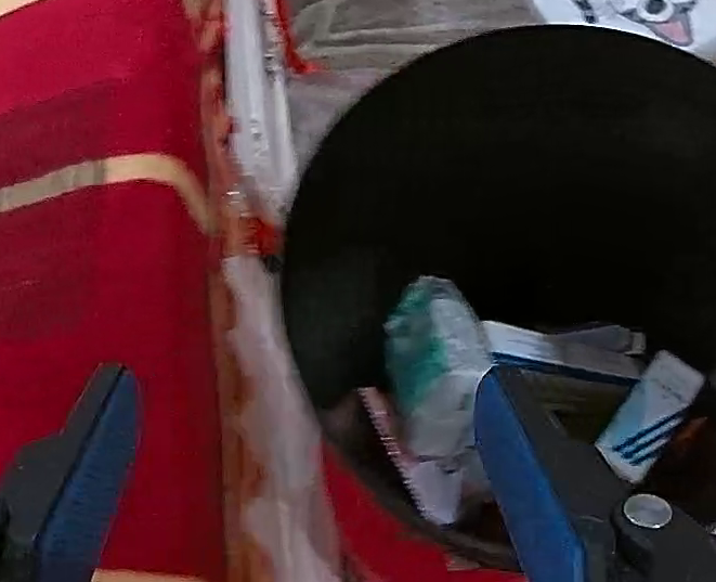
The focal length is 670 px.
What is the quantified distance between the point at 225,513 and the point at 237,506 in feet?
0.045

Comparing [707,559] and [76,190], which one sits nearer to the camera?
[707,559]

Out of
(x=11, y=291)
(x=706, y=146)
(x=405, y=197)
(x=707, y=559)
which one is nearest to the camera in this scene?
(x=707, y=559)

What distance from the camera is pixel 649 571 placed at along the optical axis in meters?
0.070

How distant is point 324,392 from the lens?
0.220 m

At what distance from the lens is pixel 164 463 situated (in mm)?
180

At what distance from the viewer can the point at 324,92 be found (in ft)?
2.874

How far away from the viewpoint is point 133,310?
200 mm

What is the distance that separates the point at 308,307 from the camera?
235 mm

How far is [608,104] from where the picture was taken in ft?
0.857

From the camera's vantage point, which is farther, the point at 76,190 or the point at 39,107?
the point at 39,107

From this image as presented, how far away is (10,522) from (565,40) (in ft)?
0.815

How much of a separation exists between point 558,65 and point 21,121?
226 millimetres

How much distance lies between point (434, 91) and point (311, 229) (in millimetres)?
76

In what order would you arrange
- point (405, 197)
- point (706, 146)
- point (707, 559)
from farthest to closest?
point (405, 197), point (706, 146), point (707, 559)

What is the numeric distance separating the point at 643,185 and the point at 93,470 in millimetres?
268

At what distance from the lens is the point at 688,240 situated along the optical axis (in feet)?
0.939

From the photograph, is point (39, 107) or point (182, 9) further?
point (182, 9)

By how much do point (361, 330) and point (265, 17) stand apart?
0.471 m

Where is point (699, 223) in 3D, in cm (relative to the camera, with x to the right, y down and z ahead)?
(15.5, -2.6, 27.5)

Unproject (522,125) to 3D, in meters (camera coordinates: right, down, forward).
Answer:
(0.072, -0.070, 0.278)

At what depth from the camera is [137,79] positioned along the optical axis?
0.251 m

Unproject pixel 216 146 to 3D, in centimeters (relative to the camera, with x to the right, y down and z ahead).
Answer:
(-6.4, -6.5, 29.3)
